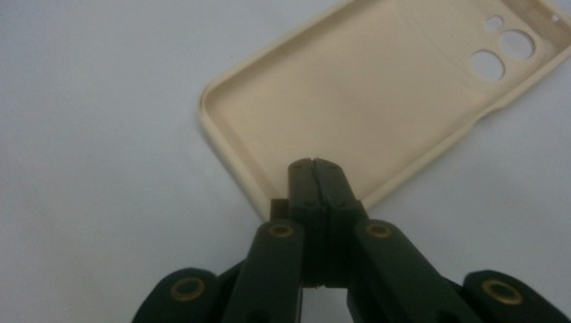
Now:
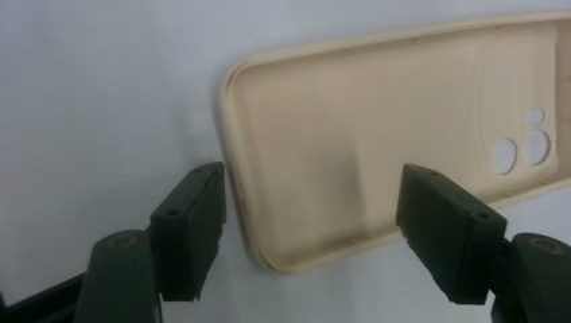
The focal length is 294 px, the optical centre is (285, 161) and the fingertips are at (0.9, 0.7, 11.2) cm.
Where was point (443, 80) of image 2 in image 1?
[382, 36]
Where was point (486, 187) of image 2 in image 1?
[486, 98]
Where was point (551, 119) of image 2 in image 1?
[512, 17]
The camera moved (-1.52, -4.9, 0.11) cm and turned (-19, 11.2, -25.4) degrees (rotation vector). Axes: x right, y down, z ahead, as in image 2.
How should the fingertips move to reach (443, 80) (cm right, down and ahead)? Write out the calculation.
Same point in image 1: (382, 36)
Lens distortion: small
With the camera's turn undone = (382, 36) rotated by (19, -11.2, 25.4) degrees = (406, -32)
Disparity in y = -32 − 80 = -112 px
Pixels from centre = -32 − 161 = -193 px
Depth = (focal length × move down − pixels from centre × move ahead) ÷ disparity = (294 × (-4.9) − (-193) × 0.11) ÷ (-112) = (-1440.6 − (-21.23)) ÷ (-112) = -1419.37 ÷ (-112) = 12.7 cm
Right of the camera = (x − centre x) × depth ÷ focal length = (443 − 285) × 12.7 ÷ 294 = 6.8 cm
Down from the camera = (y − centre y) × depth ÷ focal length = (80 − 161) × 12.7 ÷ 294 = -3.5 cm
Offset = (right, down, depth) − fingertips = (6.8, -3.5, 12.7) − (0.9, 0.7, 11.2) = (5.9, -4.2, 1.5) cm
Between the fingers? no
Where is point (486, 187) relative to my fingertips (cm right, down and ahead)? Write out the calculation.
Same point in image 1: (486, 98)
Lens distortion: small
With the camera's turn undone = (486, 98) rotated by (19, -11.2, 25.4) degrees = (451, 84)
Disparity in y = 84 − 187 = -103 px
Pixels from centre = 84 − 161 = -77 px
Depth = (focal length × move down − pixels from centre × move ahead) ÷ disparity = (294 × (-4.9) − (-77) × 0.11) ÷ (-103) = (-1440.6 − (-8.47)) ÷ (-103) = -1432.13 ÷ (-103) = 13.9 cm
Right of the camera = (x − centre x) × depth ÷ focal length = (486 − 285) × 13.9 ÷ 294 = 9.5 cm
Down from the camera = (y − centre y) × depth ÷ focal length = (187 − 161) × 13.9 ÷ 294 = 1.2 cm
Offset = (right, down, depth) − fingertips = (9.5, 1.2, 13.9) − (0.9, 0.7, 11.2) = (8.6, 0.5, 2.7) cm
Between the fingers? no
